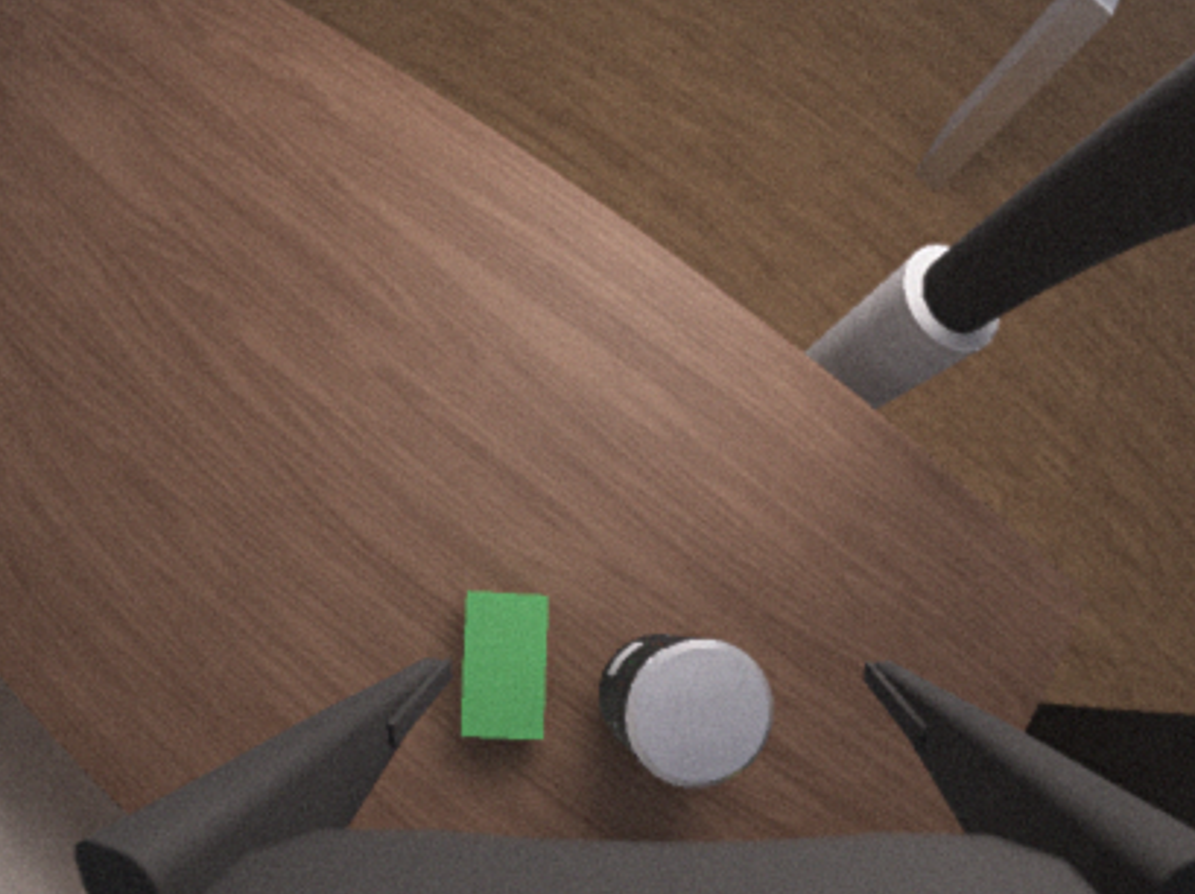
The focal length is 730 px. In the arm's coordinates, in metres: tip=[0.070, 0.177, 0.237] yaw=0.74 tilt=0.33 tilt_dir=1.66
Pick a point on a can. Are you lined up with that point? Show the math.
Can: at (688, 708)
Going straight down, the gripper lands at: (554, 633)
Error right in the picture ≈ 0.056 m
Error up in the picture ≈ -0.032 m
Picture right, in the arm's axes = (cos(yaw), sin(yaw)) = (cos(0.74), sin(0.74)) = (0.738, 0.674)
Picture up, in the arm's axes = (-sin(yaw), cos(yaw)) = (-0.674, 0.738)
Move = error right × picture right + error up × picture up = 0.056 × (0.738, 0.674) + (-0.032) × (-0.674, 0.738) = (0.063, 0.014) m
Goal = tip + move = (0.070, 0.177) + (0.063, 0.014) = (0.133, 0.191) m
Length of the move = √(0.063² + 0.014²) = 0.065 m
Lined up (within 0.02 m)? 0.065 ≥ 0.02, so no
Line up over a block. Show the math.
Block: at (504, 664)
Going straight down, the gripper lands at: (554, 633)
Error right in the picture ≈ -0.030 m
Error up in the picture ≈ -0.018 m
Picture right, in the arm's axes = (cos(yaw), sin(yaw)) = (cos(0.74), sin(0.74)) = (0.738, 0.674)
Picture up, in the arm's axes = (-sin(yaw), cos(yaw)) = (-0.674, 0.738)
Move = error right × picture right + error up × picture up = -0.030 × (0.738, 0.674) + (-0.018) × (-0.674, 0.738) = (-0.010, -0.034) m
Goal = tip + move = (0.070, 0.177) + (-0.010, -0.034) = (0.060, 0.143) m
Length of the move = √((-0.010)² + (-0.034)²) = 0.035 m
Lined up before moving (within 0.02 m)? 0.035 ≥ 0.02, so no
